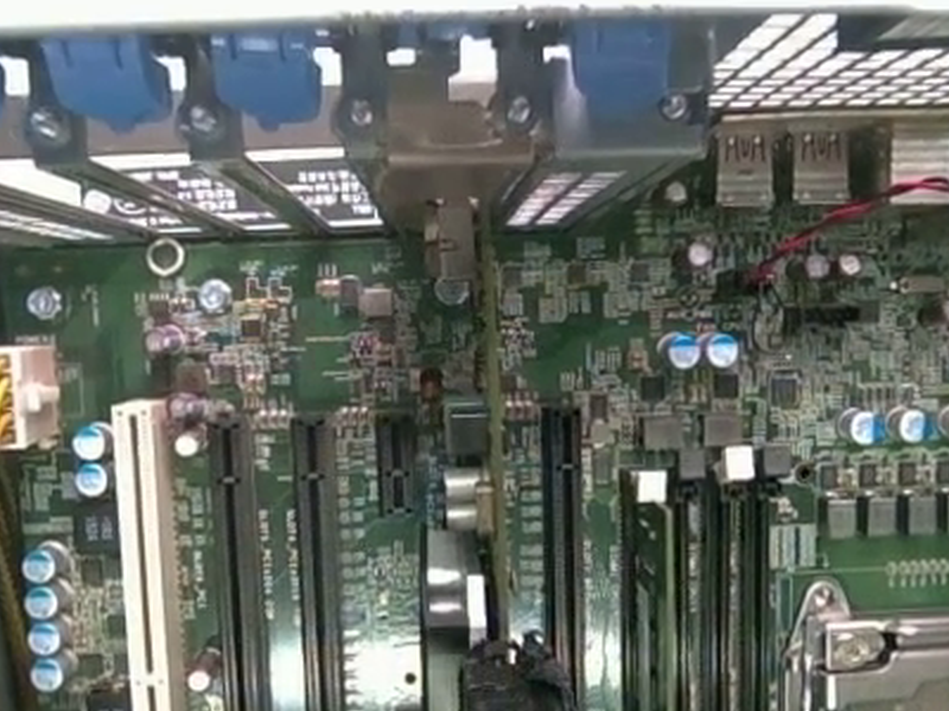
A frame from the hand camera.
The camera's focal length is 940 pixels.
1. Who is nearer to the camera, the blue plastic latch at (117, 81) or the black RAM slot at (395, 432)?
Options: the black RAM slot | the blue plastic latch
the blue plastic latch
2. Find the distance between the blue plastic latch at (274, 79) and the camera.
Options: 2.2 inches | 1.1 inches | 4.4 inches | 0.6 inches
4.4 inches
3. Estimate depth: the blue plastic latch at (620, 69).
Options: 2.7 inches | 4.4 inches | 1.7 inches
4.4 inches
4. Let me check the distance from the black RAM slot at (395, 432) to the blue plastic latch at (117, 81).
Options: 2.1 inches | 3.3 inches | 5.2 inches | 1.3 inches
5.2 inches
